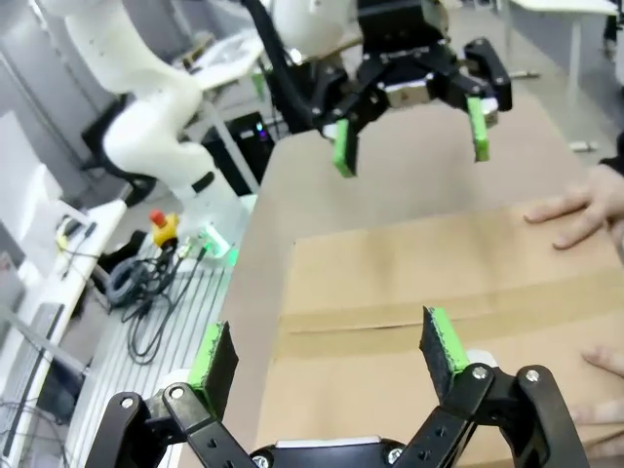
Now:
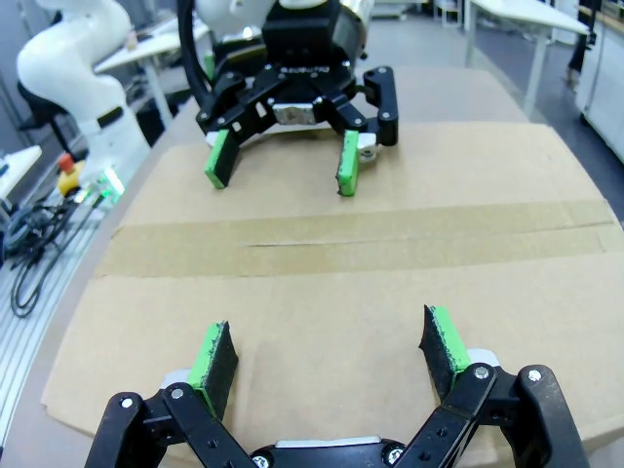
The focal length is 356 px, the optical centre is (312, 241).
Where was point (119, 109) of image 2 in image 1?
[210, 174]
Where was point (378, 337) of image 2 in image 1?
hidden
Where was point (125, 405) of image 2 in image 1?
on the gripper
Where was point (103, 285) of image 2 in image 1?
[284, 367]
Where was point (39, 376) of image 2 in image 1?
hidden
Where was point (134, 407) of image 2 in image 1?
on the gripper
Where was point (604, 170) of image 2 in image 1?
out of view
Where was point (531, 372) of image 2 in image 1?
on the gripper
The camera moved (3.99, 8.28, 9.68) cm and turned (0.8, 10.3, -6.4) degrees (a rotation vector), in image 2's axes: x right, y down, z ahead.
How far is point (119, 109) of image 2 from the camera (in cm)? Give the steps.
Same point in image 1: (210, 174)
Lens distortion: too large to triangulate
Depth ~ 55.3 cm
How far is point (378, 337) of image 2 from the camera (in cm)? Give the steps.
Same point in image 1: hidden, so can't triangulate
Depth ~ 15.2 cm
